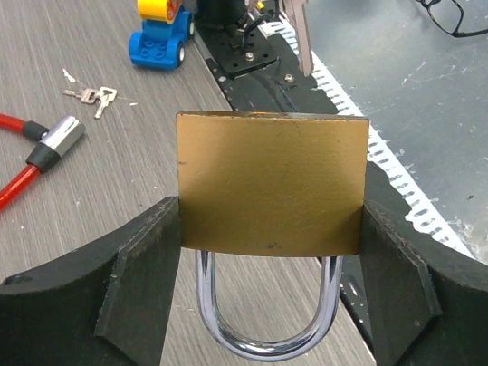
> Under the rule 'ignore the steel shackle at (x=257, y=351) unless it is the farther of it and the small silver key at (x=106, y=94) from the lens', is the steel shackle ignored?
yes
> Would it be wrong to deny that the brass padlock is to the right of the small silver key at (x=106, y=94), from the camera's perspective?
yes
> To help someone find the small silver key at (x=106, y=94), should I tell them to look right of the steel shackle in the image?
no
> If this image were a map with north pointing up, which of the brass padlock or the small silver key at (x=106, y=94) would lie further north?
the small silver key
